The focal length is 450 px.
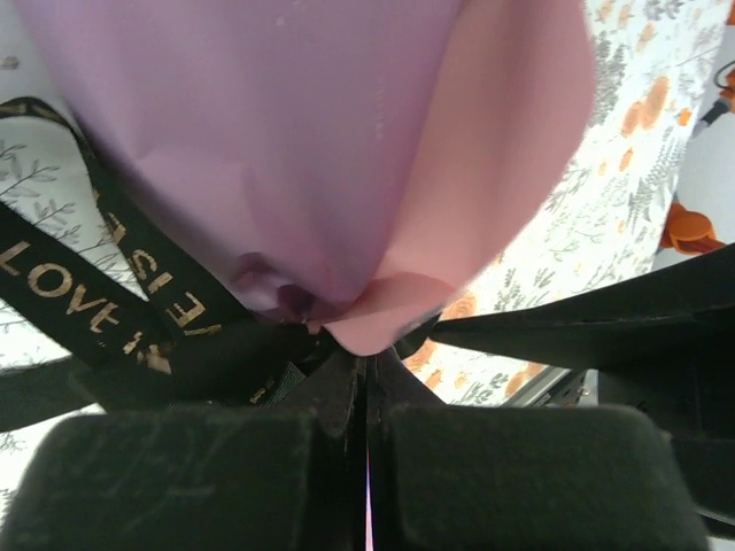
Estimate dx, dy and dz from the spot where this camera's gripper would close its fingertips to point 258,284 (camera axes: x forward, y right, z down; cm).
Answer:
(0.2, -3.6, -1.6)

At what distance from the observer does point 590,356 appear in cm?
17.4

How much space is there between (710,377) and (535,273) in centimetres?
24.8

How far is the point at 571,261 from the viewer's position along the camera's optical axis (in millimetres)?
420

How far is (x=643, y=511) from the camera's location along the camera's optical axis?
2.9 cm

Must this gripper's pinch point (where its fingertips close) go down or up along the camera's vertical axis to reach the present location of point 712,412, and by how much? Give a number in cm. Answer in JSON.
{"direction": "down", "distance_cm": 2.4}

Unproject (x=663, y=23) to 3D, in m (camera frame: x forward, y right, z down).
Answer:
(0.359, 0.242, -0.204)

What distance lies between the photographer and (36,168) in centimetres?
14.2

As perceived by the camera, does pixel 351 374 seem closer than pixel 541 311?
Yes

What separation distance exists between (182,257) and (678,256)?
2.247 feet

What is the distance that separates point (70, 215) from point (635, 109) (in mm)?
430

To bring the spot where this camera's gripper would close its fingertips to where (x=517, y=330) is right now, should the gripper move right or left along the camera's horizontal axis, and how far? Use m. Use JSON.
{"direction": "right", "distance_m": 0.054}

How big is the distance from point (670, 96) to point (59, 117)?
49.4 centimetres

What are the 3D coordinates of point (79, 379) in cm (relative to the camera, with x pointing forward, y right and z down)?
(16.7, -10.6, 3.9)

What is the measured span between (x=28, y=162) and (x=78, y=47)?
4.1cm

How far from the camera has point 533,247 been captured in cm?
36.5

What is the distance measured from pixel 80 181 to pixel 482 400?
1.199 ft

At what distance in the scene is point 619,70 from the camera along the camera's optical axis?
1.133 ft

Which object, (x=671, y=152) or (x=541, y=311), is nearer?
(x=541, y=311)

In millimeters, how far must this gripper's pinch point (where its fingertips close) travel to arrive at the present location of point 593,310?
77

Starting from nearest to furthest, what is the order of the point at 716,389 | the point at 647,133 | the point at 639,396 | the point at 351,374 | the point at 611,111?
the point at 351,374 < the point at 716,389 < the point at 639,396 < the point at 611,111 < the point at 647,133

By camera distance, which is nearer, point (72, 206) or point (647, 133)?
point (72, 206)

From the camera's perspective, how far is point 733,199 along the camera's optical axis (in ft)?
1.800

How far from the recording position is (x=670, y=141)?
18.29 inches

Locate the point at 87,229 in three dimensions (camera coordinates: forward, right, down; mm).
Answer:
(158, -97, -17)

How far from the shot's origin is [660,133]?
0.442 m

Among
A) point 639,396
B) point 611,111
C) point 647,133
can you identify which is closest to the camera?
point 639,396
